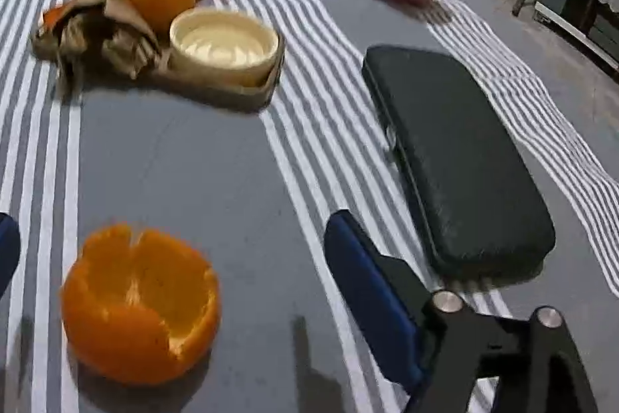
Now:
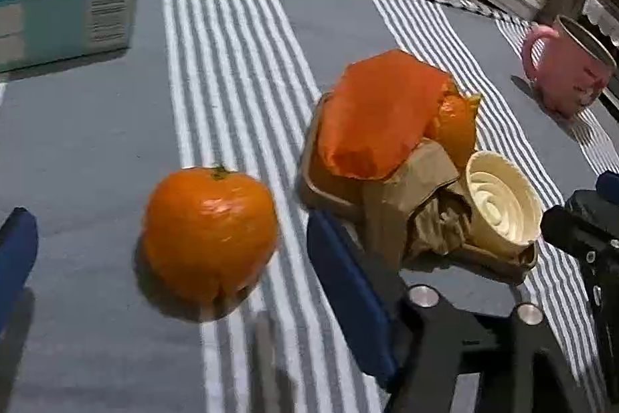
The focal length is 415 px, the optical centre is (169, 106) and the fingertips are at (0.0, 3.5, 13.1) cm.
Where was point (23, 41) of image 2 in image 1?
out of view
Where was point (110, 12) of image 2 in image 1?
out of view
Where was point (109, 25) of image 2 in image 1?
out of view
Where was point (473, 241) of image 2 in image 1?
[176, 70]
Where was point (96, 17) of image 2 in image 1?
out of view
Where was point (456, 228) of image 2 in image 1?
[134, 52]
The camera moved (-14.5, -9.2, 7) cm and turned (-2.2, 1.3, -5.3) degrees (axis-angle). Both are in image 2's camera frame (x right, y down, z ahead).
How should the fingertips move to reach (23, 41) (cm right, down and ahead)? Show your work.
Match in image 1: out of view, so can't triangulate
Estimated depth: about 20.6 cm
Right of the camera: about -7.6 cm
Down from the camera: about -3.4 cm
Offset = (right, down, depth) - fingertips = (-7.6, -3.4, 20.6) - (0.0, 3.5, 13.1) = (-7.6, -6.9, 7.5) cm
Is that point where the fingertips would close? no
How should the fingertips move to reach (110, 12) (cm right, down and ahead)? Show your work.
Match in image 1: out of view, so can't triangulate
Estimated depth: about 22.1 cm
Right of the camera: about -3.3 cm
Down from the camera: about -5.1 cm
Offset = (right, down, depth) - fingertips = (-3.3, -5.1, 22.1) - (0.0, 3.5, 13.1) = (-3.3, -8.6, 9.0) cm
Is that point where the fingertips would close? no
